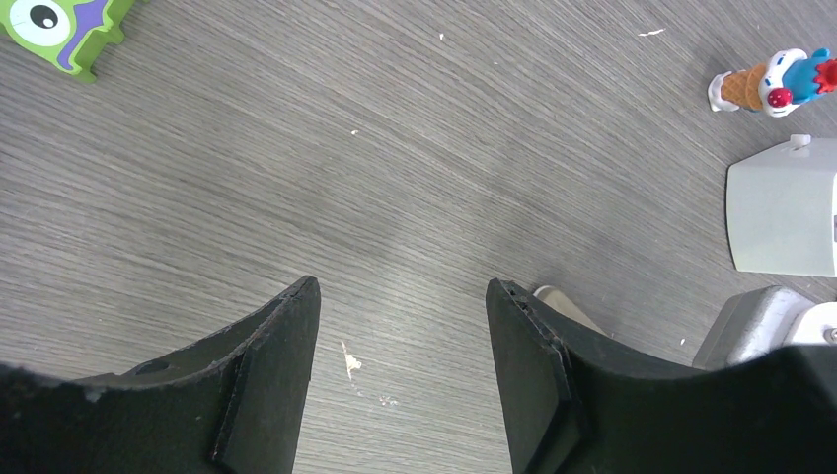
**Question:** The small ice-cream-cone clown toy at x=786, y=83: still ahead of the fingertips after they advance 4 in in the direction they face? Format: JSON
**Answer:** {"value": true}

**Question:** Tell me which way, left or right, the TCP should go for the small ice-cream-cone clown toy at x=786, y=83. Format: JSON
**Answer:** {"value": "right"}

